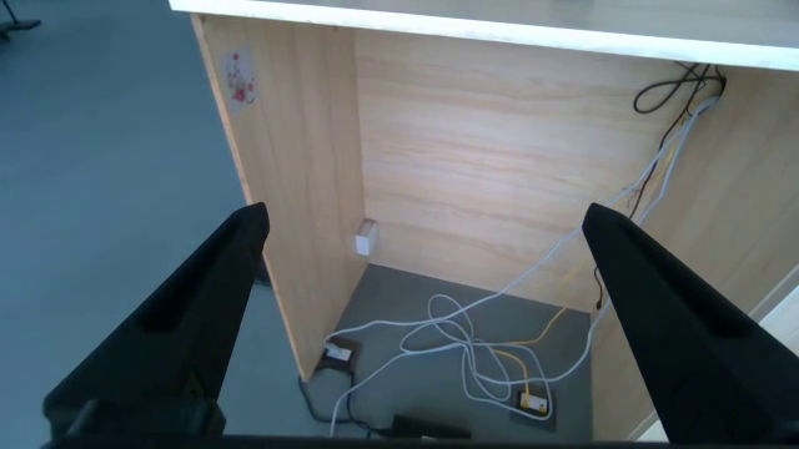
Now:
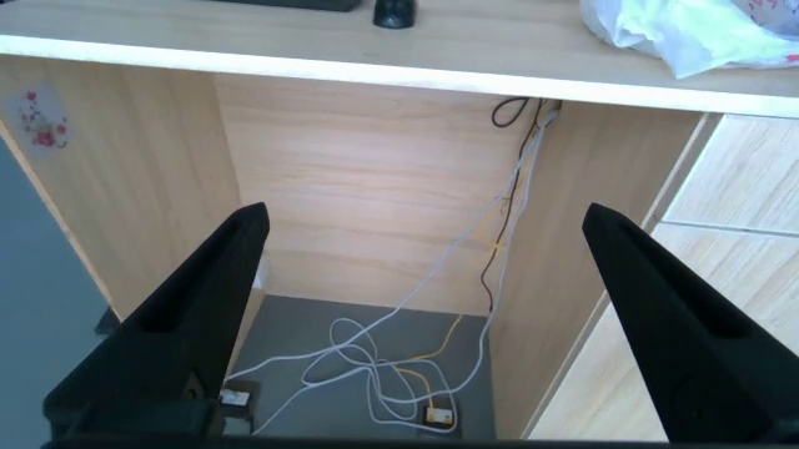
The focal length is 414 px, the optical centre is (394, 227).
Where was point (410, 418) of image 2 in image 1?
[503, 399]
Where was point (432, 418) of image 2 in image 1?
[526, 404]
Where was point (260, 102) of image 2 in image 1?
[396, 76]
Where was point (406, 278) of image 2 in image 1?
[510, 263]
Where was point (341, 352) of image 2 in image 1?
[438, 326]
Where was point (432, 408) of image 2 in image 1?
[527, 394]
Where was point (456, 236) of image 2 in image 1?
[572, 225]
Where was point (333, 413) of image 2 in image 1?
[429, 383]
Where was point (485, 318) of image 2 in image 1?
[588, 314]
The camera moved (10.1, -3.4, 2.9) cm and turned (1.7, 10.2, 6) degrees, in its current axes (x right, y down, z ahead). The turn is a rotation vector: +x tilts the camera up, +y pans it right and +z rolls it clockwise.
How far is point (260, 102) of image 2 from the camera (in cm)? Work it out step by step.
Same point in image 1: (396, 76)
Lens distortion: small
Without the rotation = (396, 76) rotated by (-1.7, -10.2, -6) degrees = (307, 92)
Parallax in x = 307 - 260 = 47 px
Pixels from centre = 307 - 394 = -87 px
Depth = (focal length * move right - pixels from centre * move ahead) / parallax = (414 * 10.1 - (-87) * 2.9) / 47 = (4181.4 - (-252.3)) / 47 = 4433.7 / 47 = 94.3 cm
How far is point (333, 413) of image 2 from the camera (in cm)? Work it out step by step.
Same point in image 1: (429, 383)
Lens distortion: small
Without the rotation = (429, 383) rotated by (-1.7, -10.2, -6) degrees = (372, 396)
Parallax in x = 372 - 333 = 39 px
Pixels from centre = 372 - 394 = -22 px
Depth = (focal length * move right - pixels from centre * move ahead) / parallax = (414 * 10.1 - (-22) * 2.9) / 39 = (4181.4 - (-63.8)) / 39 = 4245.2 / 39 = 108.9 cm
